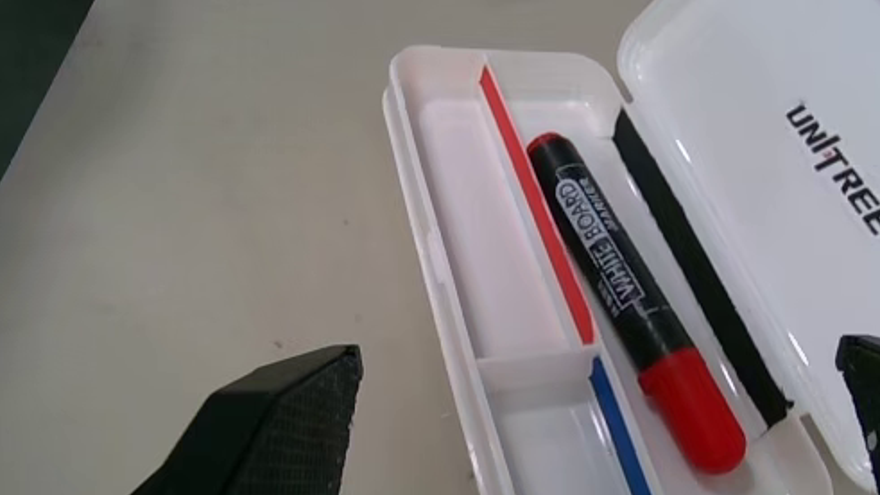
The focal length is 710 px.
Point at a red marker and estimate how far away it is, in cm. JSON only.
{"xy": [676, 381], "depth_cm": 19.2}
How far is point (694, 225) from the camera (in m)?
0.23
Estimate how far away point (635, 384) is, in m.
0.21
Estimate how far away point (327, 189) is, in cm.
22.6
